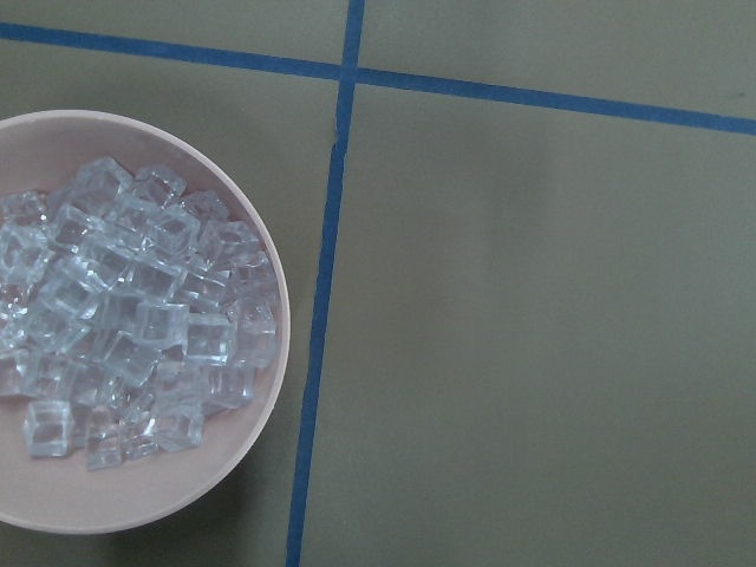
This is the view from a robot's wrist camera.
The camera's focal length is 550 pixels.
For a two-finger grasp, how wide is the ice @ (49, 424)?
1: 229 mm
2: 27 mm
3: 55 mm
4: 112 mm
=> 2
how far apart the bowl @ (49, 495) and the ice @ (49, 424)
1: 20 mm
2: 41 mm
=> 2
